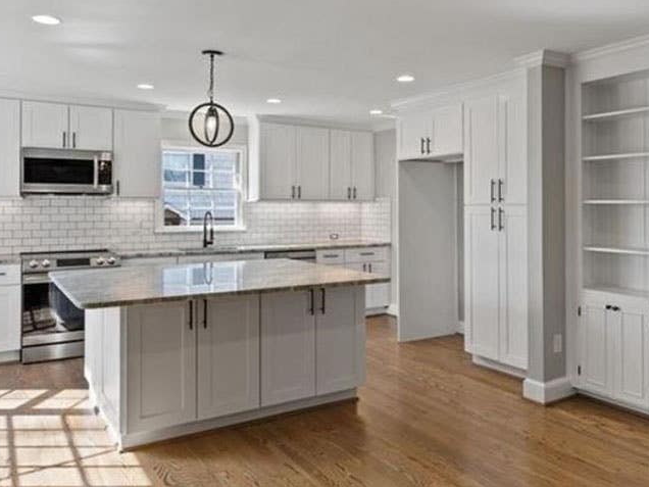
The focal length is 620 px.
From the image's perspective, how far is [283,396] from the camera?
412 centimetres

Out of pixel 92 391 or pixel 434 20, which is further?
pixel 92 391

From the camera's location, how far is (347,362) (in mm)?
4379

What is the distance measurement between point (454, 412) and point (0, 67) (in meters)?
4.23

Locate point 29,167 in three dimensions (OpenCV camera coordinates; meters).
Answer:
(-2.75, -0.71, 5.94)

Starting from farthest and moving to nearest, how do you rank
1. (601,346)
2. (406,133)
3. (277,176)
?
1. (277,176)
2. (406,133)
3. (601,346)

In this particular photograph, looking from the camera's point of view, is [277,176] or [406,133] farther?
[277,176]

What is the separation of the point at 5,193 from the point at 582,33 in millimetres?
5089

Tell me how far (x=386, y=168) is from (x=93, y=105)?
3573mm

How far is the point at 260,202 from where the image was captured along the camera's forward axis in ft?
24.6

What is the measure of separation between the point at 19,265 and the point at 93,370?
184 centimetres

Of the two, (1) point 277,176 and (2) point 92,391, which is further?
(1) point 277,176

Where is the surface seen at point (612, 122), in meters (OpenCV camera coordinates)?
(2.12, -0.89, 4.44)

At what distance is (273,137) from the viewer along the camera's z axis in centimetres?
721

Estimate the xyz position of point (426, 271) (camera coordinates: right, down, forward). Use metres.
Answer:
(1.06, 0.29, 6.40)

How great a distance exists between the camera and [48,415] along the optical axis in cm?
428

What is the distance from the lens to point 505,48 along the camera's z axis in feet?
13.6

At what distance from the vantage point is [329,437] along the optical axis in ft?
12.3

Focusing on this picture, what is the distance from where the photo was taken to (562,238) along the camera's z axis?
14.5 ft

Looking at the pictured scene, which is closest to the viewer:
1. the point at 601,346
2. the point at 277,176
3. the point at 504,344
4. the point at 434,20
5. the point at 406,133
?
the point at 434,20

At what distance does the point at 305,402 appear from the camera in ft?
14.1

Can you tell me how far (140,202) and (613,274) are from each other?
15.6 feet

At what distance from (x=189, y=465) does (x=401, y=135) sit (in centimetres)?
390
